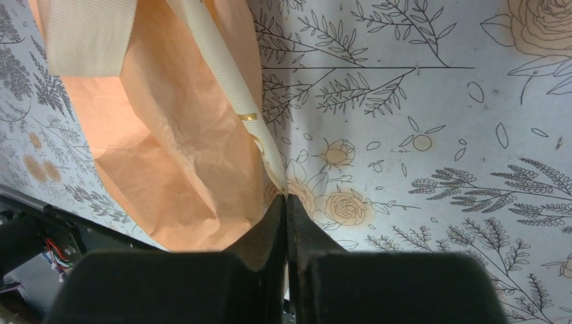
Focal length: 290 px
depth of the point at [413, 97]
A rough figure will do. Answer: 6 in
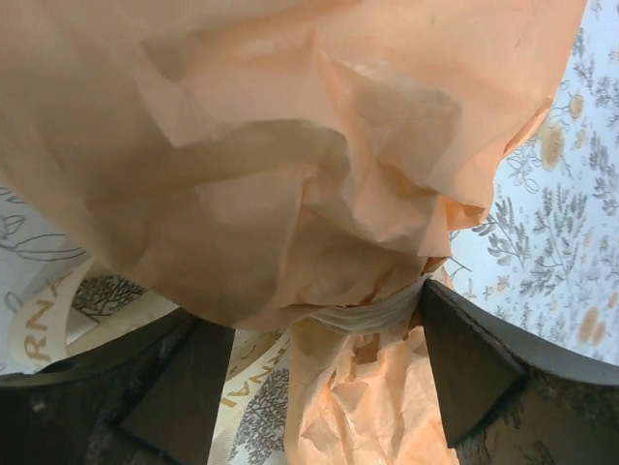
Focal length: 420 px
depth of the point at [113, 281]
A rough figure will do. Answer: 6 in
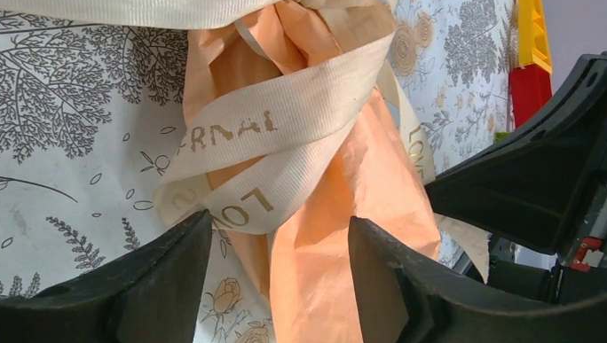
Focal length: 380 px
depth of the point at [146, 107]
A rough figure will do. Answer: 6 in
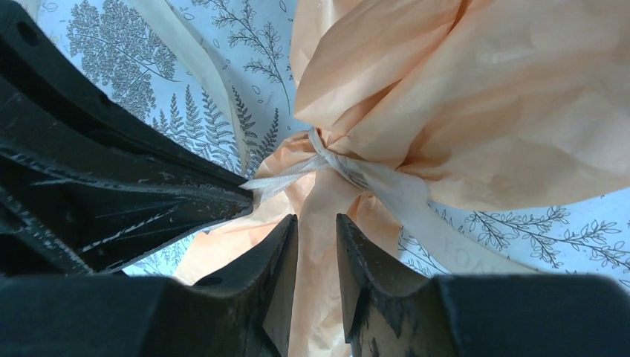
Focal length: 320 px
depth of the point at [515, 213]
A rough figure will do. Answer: 7 in
